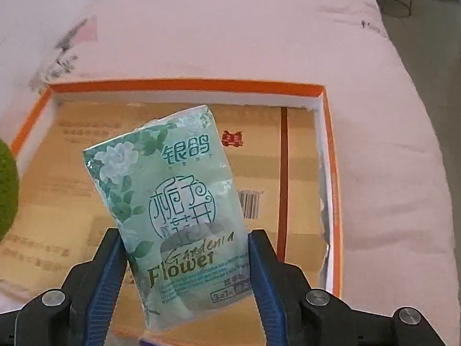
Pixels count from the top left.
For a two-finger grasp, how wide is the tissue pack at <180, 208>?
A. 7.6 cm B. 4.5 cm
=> B.
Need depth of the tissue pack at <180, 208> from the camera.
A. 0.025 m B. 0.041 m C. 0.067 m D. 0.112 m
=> D.
